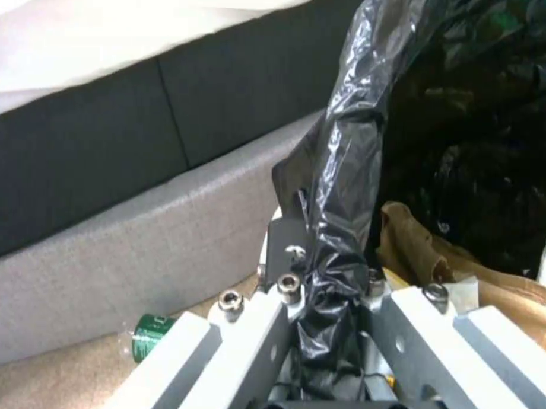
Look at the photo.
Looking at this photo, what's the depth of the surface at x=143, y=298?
47.3 cm or so.

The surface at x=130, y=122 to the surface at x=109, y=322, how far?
Best guess: 27.2 cm.

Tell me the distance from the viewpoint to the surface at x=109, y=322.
Close to 48.1 cm.

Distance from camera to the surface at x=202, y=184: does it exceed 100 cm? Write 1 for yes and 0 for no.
0

